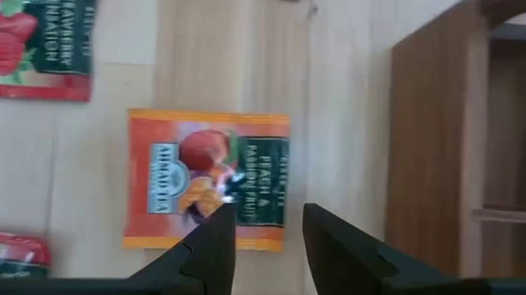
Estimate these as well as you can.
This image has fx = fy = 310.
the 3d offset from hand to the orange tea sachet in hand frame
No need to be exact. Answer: 0.03 metres left / 0.00 metres up / 0.05 metres forward
